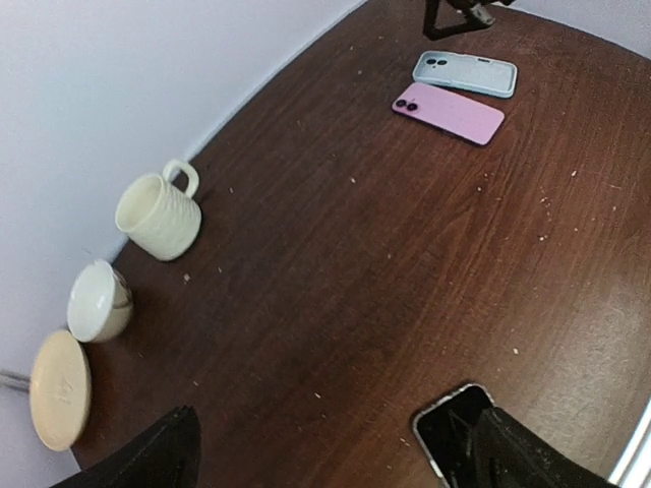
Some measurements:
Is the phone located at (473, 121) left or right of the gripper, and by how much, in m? Right 0.173 metres.
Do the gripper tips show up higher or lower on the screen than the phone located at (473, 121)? Lower.
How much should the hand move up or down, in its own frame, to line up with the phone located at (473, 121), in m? Up 0.080 metres.
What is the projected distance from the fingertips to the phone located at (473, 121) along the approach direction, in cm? 36.6 centimetres.
